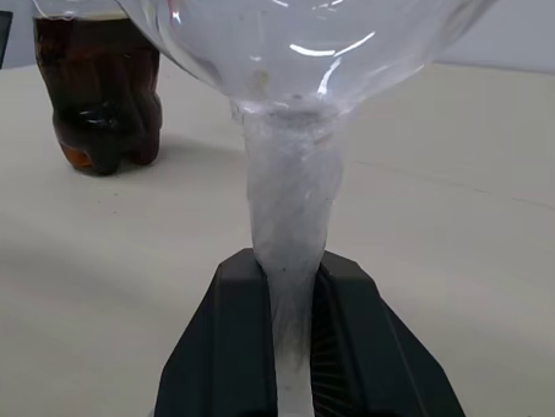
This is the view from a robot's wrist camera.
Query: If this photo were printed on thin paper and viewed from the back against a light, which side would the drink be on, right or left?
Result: Right
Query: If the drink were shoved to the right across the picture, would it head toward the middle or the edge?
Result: The middle
